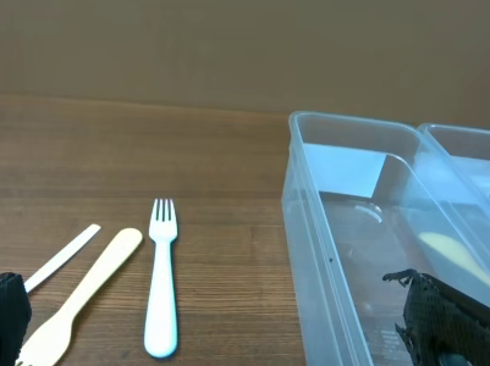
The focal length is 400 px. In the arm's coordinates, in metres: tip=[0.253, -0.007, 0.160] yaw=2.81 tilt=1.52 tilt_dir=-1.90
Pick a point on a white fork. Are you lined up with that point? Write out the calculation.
White fork: pixel (161, 304)
Where the gripper would land if lowered straight down: below the picture
Error right in the picture ≈ -0.022 m
Error up in the picture ≈ 0.133 m
Picture right, in the arm's axes = (cos(yaw), sin(yaw)) = (cos(2.81), sin(2.81)) = (-0.946, 0.326)
Picture up, in the arm's axes = (-sin(yaw), cos(yaw)) = (-0.326, -0.946)
Move = error right × picture right + error up × picture up = -0.022 × (-0.946, 0.326) + 0.133 × (-0.326, -0.946) = (-0.023, -0.133) m
Goal = tip + move = (0.253, -0.007) + (-0.023, -0.133) = (0.230, -0.140) m
Length of the move = √((-0.023)² + (-0.133)²) = 0.135 m
Lined up (within 0.02 m)? 0.135 ≥ 0.02, so no
